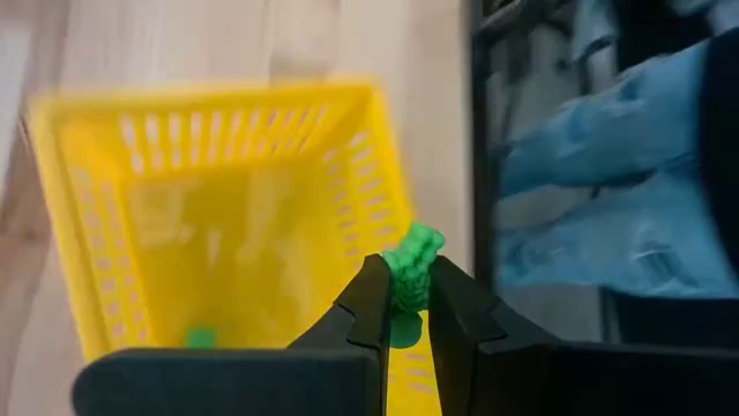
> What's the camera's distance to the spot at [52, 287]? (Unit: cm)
Maybe 14.3 cm.
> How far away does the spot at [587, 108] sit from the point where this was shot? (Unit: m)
Roughly 0.682 m.
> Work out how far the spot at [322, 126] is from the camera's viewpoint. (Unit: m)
The camera is 0.168 m from the spot at [322, 126].
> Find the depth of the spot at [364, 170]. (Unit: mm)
Estimated at 167 mm.
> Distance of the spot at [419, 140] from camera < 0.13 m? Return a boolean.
false
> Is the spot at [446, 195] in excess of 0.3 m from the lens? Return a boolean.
false
